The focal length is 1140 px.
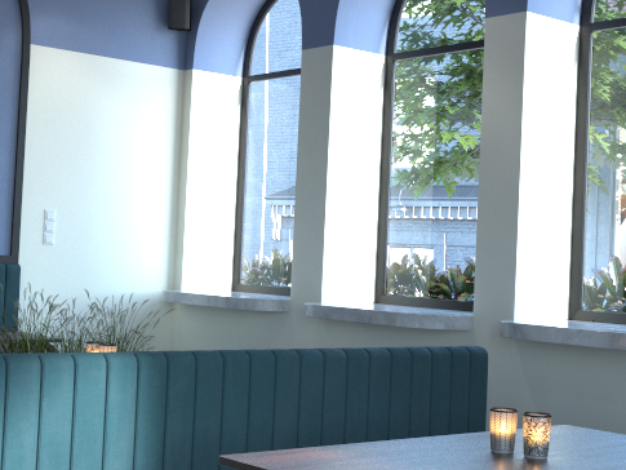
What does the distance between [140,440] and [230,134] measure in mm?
5541

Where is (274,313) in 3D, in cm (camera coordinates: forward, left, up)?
(777, 26, -53)

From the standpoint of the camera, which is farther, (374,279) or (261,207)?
(261,207)

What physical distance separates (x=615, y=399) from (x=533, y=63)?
6.14 ft

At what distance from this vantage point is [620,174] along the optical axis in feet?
20.7

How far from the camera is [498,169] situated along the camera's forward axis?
6333mm

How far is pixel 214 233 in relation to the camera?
8835 mm

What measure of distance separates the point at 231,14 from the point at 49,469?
5.90 metres

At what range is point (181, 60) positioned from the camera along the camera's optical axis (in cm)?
874

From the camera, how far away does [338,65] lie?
24.5 feet

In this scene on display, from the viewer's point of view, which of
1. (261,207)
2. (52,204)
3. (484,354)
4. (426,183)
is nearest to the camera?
(484,354)

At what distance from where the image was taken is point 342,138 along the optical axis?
751 cm

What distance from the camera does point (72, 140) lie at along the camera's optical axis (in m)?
8.15

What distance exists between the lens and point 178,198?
8.72 metres

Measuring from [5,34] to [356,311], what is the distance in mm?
3179

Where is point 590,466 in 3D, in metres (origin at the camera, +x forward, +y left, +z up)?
(3.05, -0.73, -0.61)

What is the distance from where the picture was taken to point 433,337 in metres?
6.65

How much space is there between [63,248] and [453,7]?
319cm

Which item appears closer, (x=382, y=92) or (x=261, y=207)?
(x=382, y=92)

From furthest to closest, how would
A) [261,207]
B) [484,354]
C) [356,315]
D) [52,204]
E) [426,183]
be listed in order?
[261,207] → [52,204] → [426,183] → [356,315] → [484,354]

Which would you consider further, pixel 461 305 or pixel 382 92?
pixel 382 92

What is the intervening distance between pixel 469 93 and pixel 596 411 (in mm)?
2314

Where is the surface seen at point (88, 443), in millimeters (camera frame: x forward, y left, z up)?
(3445, 676, -627)
